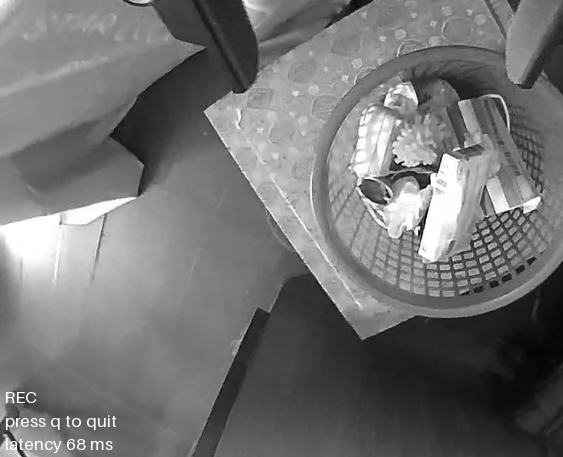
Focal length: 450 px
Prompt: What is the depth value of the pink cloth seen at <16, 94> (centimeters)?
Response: 28.6

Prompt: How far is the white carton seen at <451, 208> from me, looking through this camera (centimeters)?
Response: 34.7

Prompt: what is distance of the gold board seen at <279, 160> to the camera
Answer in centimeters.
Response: 52.1

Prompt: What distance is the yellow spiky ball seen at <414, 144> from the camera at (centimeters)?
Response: 35.1

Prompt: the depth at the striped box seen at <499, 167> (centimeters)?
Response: 35.5

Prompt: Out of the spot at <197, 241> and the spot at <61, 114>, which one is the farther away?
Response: spot at <197, 241>

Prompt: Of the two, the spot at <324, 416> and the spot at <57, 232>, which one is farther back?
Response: spot at <57, 232>

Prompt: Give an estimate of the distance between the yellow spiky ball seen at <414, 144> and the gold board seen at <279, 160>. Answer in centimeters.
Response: 20.3

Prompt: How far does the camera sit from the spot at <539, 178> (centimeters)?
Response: 35.6

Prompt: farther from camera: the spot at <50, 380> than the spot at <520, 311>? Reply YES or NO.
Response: YES

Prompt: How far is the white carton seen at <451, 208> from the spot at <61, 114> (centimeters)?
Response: 41.3

